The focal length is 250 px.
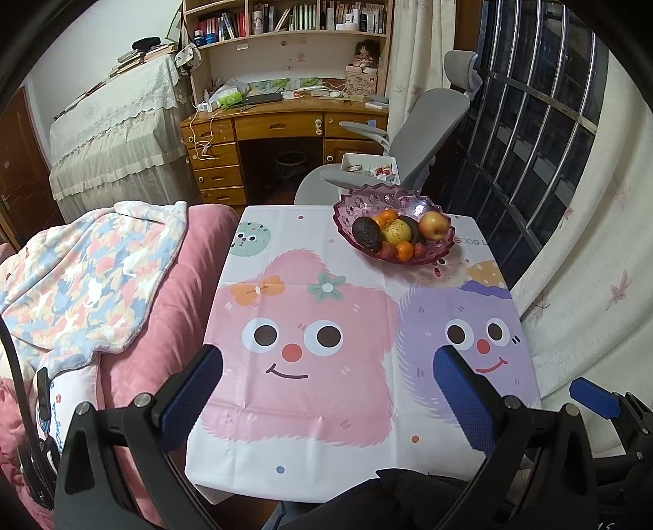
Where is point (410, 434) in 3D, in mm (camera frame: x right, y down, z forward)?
(134, 247, 320)

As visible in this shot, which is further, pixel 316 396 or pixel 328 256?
pixel 328 256

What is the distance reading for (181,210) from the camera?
80.9 cm

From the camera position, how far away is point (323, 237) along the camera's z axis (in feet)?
1.884

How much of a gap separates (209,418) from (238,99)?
5.022 feet

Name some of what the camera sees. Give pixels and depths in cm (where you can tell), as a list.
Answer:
- apple (434, 225): 48.2 cm
- patterned blanket (82, 277)
- purple glass bowl (355, 206)
- table (309, 456): 30.3 cm
- yellow fruit (397, 231): 49.8 cm
- dark avocado (366, 233): 47.4 cm

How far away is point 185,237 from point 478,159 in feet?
3.613

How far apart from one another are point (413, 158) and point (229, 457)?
3.067 ft

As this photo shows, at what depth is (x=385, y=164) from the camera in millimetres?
1056

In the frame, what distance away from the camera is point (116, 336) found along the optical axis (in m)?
0.497

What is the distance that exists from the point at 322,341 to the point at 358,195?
1.183ft

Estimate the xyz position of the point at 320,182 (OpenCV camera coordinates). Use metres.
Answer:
(-0.020, -0.417, 1.068)

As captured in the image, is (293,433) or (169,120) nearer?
(293,433)

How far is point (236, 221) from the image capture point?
0.896 meters

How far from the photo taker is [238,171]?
4.437 feet

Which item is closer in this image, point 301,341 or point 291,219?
point 301,341

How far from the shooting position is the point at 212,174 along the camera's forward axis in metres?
1.352

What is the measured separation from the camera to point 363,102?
1.173 meters
